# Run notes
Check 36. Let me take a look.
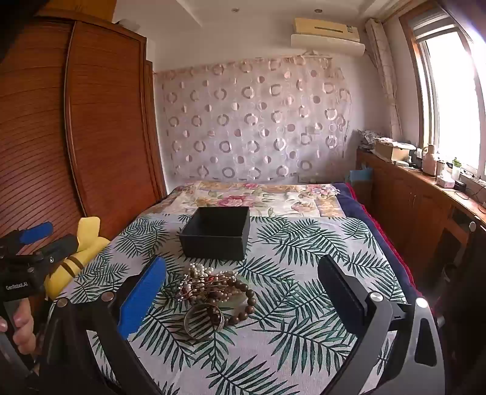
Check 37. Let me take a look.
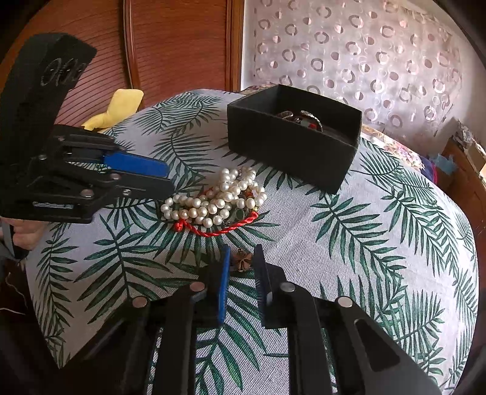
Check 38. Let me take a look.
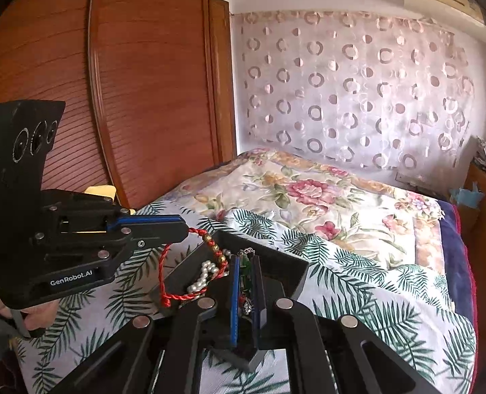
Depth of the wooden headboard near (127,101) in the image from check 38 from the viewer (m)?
The depth is 0.76 m.

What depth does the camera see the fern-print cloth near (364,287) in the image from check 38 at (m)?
Maybe 0.23 m.

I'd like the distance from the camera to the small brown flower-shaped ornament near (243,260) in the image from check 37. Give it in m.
Maybe 0.12 m.

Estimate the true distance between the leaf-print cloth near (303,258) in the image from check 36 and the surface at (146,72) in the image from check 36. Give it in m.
Somewhere around 1.63 m.

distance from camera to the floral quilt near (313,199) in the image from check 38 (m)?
About 0.95 m.

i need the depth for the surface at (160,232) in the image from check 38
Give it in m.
0.14 m or so.

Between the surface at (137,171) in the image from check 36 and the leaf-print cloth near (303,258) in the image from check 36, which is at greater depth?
It's the surface at (137,171) in the image from check 36.

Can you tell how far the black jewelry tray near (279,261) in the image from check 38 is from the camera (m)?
Roughly 0.23 m.

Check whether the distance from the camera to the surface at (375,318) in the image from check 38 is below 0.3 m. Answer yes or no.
Yes

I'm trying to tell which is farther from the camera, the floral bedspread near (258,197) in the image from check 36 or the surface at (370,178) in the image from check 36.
The surface at (370,178) in the image from check 36 sits farther back.

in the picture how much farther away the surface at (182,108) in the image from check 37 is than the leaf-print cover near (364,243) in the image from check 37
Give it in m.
It's 0.17 m farther away.

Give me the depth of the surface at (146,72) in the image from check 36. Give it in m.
1.07 m from the camera.

